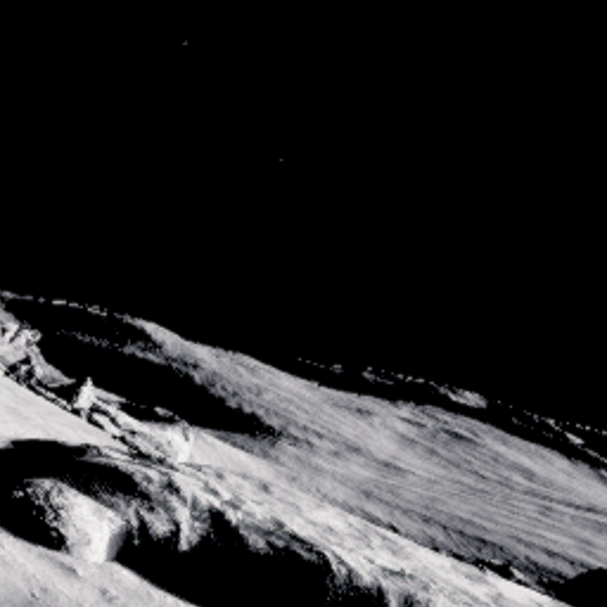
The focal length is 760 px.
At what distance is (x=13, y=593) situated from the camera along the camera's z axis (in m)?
4.92

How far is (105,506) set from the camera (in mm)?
7234

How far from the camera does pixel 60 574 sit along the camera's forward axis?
5769 mm

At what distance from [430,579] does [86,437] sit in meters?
7.62

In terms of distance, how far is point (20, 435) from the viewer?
36.0 feet

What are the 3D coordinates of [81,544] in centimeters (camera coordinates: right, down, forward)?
(-195, 212, 643)

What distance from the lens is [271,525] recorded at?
9.16 meters

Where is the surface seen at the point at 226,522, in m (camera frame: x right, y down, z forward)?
(-0.85, 2.40, 8.04)

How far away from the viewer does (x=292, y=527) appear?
10474 millimetres

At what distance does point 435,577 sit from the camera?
15.0 metres

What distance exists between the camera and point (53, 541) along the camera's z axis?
6.24 meters

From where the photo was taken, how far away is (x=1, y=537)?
588 cm

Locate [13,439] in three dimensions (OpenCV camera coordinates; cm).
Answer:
(-406, 194, 1026)
